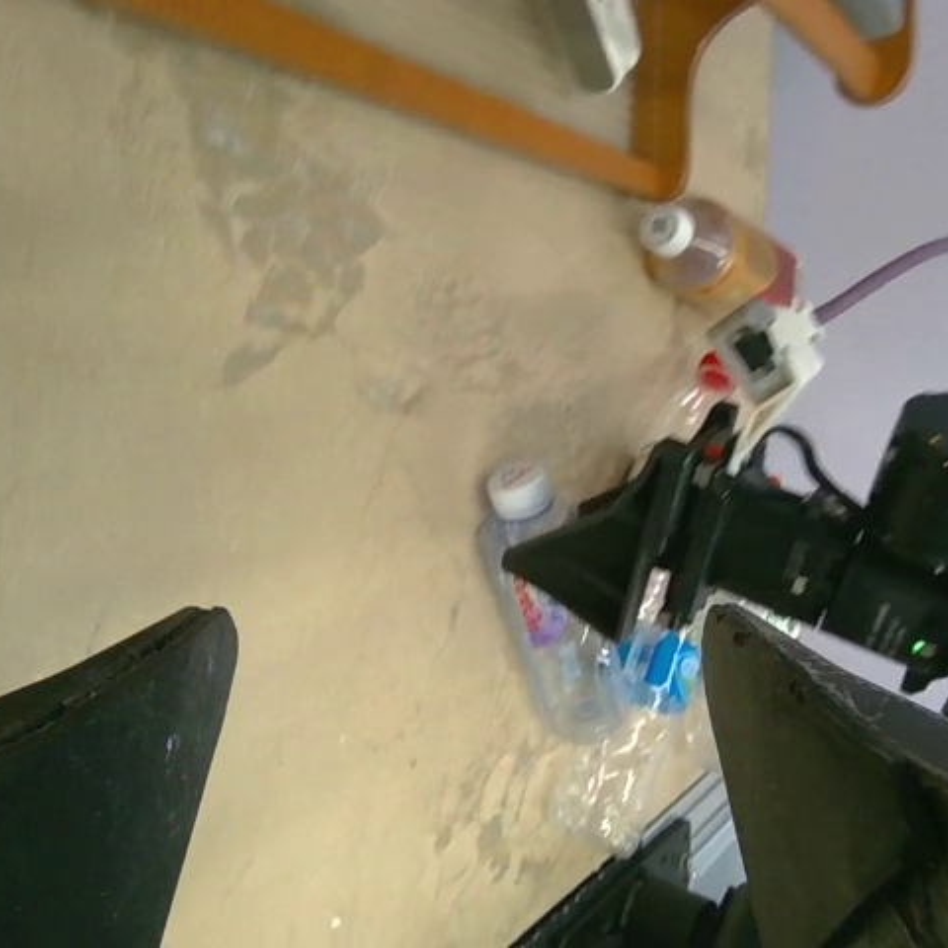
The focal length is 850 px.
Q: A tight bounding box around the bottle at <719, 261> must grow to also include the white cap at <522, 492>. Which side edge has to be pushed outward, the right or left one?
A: left
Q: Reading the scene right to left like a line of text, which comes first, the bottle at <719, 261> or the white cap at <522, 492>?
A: the bottle
